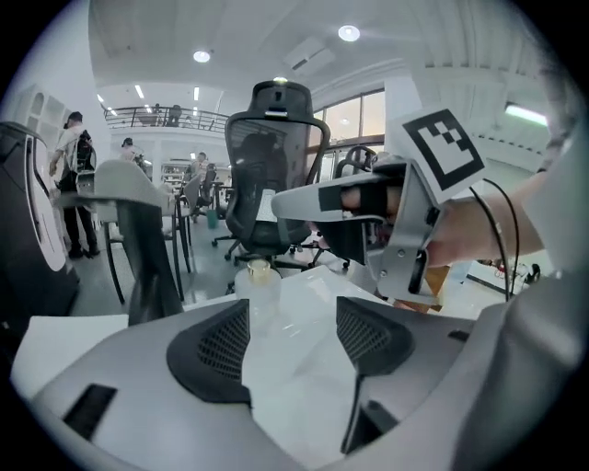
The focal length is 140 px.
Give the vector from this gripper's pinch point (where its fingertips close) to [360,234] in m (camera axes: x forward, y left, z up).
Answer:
(0.039, -0.068, 0.053)

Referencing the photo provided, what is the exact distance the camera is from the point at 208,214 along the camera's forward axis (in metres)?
2.009

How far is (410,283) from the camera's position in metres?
0.095

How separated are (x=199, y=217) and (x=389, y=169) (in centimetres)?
322.0

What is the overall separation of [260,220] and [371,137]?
14.508 ft

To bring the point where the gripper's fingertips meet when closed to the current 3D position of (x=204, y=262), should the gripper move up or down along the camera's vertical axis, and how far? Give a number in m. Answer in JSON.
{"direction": "down", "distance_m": 0.213}

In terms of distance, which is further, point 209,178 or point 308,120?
point 209,178

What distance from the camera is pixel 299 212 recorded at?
0.404ft

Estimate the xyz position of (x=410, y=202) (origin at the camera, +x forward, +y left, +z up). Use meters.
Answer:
(0.079, -0.082, 0.022)

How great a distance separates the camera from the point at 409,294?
93mm

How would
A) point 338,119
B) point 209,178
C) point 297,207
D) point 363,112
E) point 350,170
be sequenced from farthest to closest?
point 338,119
point 363,112
point 209,178
point 350,170
point 297,207

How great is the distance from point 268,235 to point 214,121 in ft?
18.679

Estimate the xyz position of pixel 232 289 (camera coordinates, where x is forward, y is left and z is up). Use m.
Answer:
(0.898, 0.432, -0.392)

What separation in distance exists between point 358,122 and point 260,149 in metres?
4.664

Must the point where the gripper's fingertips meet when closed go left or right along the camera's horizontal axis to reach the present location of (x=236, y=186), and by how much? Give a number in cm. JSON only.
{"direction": "left", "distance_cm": 32.1}

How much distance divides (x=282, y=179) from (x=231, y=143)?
0.317 metres

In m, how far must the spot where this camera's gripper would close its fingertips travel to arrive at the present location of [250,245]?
0.647

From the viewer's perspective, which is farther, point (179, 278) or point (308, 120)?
point (179, 278)

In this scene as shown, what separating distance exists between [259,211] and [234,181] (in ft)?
0.778

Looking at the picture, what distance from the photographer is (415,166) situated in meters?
0.071

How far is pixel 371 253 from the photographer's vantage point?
111mm

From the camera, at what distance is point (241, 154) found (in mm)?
615

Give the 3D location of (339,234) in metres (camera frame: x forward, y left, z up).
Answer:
(0.158, -0.053, 0.000)

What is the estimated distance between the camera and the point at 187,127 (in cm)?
328.1

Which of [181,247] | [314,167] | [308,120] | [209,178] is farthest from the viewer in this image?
[209,178]

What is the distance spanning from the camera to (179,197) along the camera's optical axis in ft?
2.272
